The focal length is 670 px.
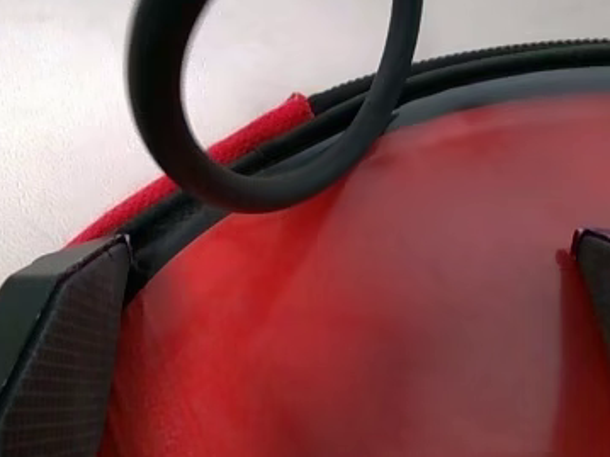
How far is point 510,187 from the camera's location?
0.109 meters

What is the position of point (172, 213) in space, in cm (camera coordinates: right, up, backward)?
(-2.0, 0.2, -10.2)

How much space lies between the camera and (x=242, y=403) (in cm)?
9.3

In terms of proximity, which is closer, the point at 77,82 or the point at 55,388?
the point at 55,388

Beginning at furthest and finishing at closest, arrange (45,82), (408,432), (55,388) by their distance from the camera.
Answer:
(45,82) > (408,432) > (55,388)

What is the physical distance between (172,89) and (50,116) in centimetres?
7.8

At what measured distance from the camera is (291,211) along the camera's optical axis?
0.104 meters

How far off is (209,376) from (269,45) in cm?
7.3

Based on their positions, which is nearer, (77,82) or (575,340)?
(575,340)

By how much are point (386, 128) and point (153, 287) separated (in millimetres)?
46

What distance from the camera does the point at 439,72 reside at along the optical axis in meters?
0.114

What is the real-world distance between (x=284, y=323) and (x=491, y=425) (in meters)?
0.032

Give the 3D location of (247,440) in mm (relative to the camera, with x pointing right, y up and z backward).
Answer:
(-8, -29, -91)

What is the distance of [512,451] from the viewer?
0.307 feet

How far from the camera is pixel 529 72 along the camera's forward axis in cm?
11.7

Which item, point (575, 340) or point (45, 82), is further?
point (45, 82)

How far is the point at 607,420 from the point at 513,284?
0.023 meters

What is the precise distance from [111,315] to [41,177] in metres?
0.045

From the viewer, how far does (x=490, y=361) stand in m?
0.099

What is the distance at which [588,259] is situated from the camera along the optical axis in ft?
0.324

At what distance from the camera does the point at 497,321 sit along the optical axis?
102mm

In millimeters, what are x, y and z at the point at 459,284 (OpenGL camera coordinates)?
(23, -9, -103)

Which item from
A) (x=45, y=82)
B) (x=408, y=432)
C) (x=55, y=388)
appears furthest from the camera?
(x=45, y=82)
